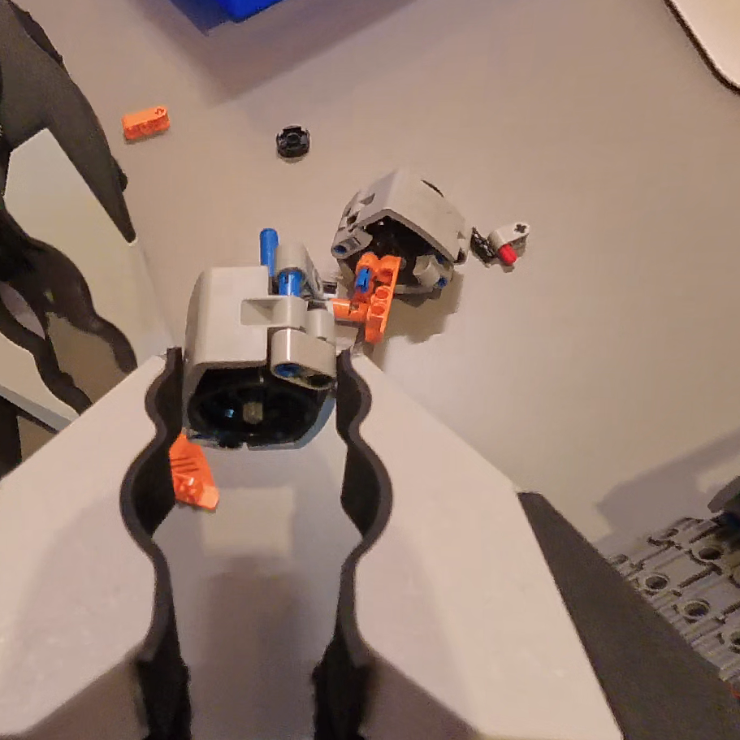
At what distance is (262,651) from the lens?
0.20 metres

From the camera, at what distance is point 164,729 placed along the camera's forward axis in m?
0.18

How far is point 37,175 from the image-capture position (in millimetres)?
188

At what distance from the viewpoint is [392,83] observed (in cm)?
33.9

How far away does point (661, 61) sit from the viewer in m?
0.34

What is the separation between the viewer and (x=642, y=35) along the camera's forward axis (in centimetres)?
35.3

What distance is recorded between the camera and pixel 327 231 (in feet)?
0.96
